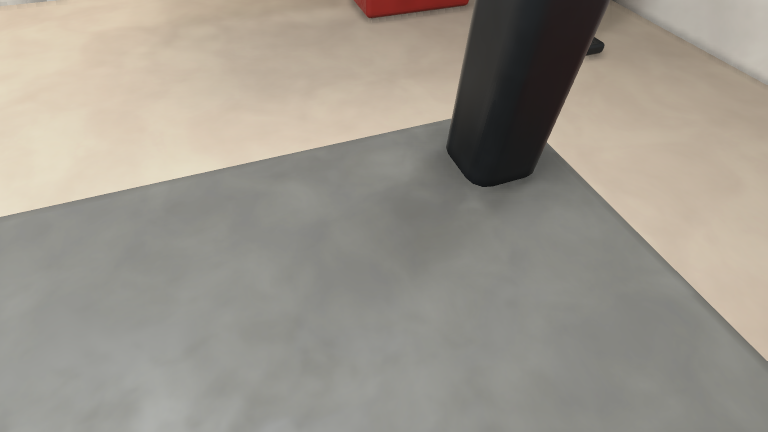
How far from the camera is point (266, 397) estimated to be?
190 mm

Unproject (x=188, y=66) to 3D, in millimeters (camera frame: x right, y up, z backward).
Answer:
(-970, 741, -1903)

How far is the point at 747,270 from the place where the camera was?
48.04 inches

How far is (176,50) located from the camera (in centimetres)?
200.0

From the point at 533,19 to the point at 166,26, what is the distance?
2.557 metres

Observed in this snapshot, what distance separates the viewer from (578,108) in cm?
177.2

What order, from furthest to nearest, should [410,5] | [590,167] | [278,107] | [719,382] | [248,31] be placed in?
[410,5], [248,31], [278,107], [590,167], [719,382]

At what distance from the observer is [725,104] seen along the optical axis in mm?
1831

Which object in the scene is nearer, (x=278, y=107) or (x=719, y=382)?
(x=719, y=382)

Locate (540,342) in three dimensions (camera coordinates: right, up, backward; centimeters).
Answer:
(8.7, -7.0, -21.3)

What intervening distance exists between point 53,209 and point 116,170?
4.580ft

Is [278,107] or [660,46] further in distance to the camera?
[660,46]

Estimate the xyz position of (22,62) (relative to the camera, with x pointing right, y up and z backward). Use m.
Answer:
(-1.771, 0.752, -1.880)

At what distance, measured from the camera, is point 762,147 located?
162.7 centimetres

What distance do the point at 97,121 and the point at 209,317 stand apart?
5.991 ft

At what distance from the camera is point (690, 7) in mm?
2187

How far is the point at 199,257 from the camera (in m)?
0.242

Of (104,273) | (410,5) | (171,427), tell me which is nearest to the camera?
(171,427)

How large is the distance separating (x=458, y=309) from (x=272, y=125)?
5.092 ft

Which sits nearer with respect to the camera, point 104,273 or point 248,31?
point 104,273

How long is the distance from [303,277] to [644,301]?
20.7 cm

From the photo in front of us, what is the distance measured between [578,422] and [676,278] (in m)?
0.123

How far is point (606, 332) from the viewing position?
0.715 feet
